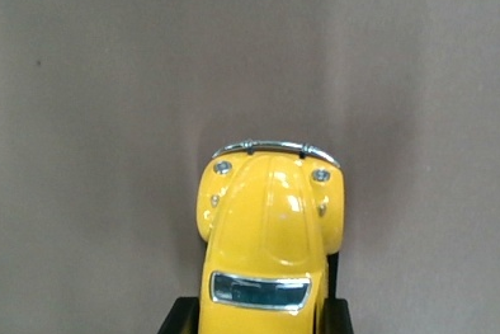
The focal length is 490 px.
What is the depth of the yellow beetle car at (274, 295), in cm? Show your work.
True size ≈ 3.6 cm
Edges: (200, 294), (324, 297)
Size in the image = √((324 − 200)² + (297 − 294)²) = 124 px
Depth = focal length × true size / size in the image = 490 × 3.6 / 124 = 14.2 cm
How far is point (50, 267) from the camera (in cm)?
18.1
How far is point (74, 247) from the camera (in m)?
0.18
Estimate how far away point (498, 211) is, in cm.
17.1
